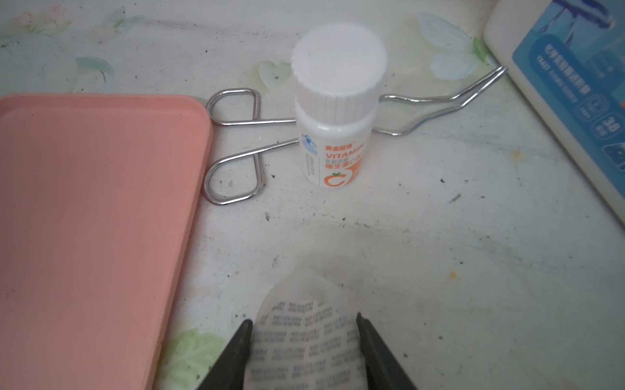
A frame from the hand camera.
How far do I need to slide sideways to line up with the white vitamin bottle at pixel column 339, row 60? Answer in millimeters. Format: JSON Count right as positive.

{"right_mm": 13}

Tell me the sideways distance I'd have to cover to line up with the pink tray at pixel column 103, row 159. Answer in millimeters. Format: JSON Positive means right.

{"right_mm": -173}

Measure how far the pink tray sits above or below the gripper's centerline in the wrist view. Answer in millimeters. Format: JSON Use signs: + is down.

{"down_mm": -38}

